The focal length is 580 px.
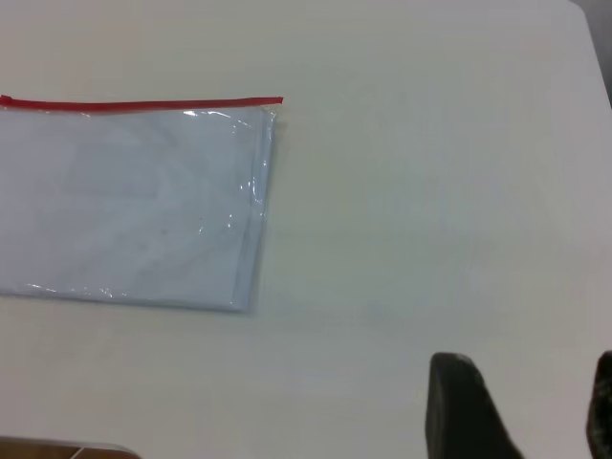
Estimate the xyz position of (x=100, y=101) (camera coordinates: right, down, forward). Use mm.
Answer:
(-215, -143, 632)

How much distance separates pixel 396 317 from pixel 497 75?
1.030ft

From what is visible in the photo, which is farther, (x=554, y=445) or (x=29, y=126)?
(x=29, y=126)

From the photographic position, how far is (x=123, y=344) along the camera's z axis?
494 mm

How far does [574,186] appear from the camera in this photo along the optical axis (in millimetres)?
563

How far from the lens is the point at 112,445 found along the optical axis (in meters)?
0.451

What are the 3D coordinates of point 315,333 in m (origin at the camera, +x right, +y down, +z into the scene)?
(0.012, 0.084, 0.493)

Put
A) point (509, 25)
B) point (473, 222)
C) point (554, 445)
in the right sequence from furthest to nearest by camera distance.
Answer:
point (509, 25), point (473, 222), point (554, 445)

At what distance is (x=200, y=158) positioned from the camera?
59.1 centimetres

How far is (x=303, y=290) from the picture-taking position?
1.688 ft

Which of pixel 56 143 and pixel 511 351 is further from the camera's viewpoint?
pixel 56 143

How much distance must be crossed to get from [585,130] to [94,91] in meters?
0.520

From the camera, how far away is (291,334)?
1.620 feet

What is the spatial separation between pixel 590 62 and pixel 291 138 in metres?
0.345

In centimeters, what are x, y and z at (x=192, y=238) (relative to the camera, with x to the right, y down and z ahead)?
(-10.1, 0.4, 54.5)

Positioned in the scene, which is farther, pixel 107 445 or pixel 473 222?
pixel 473 222

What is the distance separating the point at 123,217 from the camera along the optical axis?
1.831ft

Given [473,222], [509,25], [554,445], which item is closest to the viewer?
[554,445]

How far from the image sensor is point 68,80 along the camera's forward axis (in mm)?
651

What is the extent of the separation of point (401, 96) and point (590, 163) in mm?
200

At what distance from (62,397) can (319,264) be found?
240mm

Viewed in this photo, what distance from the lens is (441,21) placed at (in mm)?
687

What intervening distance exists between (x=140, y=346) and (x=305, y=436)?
15.8 centimetres
